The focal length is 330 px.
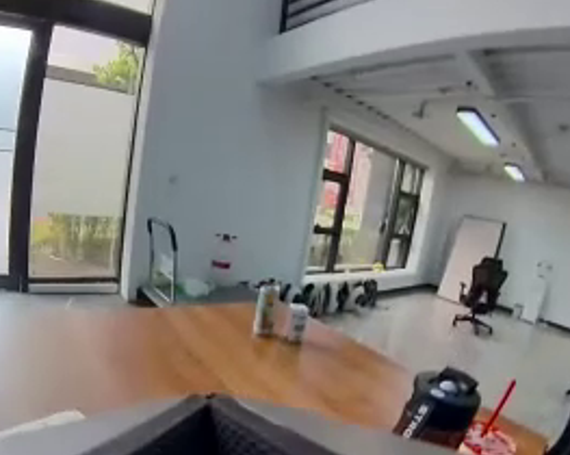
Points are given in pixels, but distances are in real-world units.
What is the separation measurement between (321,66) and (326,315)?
2944 millimetres

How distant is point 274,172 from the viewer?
369.2 cm

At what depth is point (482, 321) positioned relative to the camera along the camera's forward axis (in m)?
4.774

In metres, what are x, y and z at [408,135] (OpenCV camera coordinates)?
(2.139, -1.560, 5.561)

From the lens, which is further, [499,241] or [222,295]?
[499,241]

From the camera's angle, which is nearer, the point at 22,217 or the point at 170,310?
the point at 170,310

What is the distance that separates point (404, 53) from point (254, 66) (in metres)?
1.611

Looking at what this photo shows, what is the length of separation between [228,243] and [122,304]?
1.262m

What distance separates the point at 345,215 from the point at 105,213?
3.642m

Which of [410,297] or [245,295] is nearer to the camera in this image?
[245,295]

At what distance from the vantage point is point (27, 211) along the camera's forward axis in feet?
7.398

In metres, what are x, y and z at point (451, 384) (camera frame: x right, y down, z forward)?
(0.173, 0.154, 0.306)

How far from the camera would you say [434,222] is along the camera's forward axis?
6.694 meters

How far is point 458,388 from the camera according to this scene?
0.986 ft

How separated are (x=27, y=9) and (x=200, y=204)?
2.412m

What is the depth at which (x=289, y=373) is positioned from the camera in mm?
765

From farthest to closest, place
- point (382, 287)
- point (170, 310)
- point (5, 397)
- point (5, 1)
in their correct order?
point (382, 287) > point (5, 1) > point (170, 310) > point (5, 397)

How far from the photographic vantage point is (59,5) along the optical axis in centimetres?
210.6

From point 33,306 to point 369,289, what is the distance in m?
4.365

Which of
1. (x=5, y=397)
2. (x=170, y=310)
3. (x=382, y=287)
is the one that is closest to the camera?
(x=5, y=397)

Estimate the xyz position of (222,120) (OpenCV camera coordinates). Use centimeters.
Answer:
(-59.9, -107.6, 313.9)

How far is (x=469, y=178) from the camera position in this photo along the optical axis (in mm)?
6404

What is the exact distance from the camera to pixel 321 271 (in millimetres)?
5092
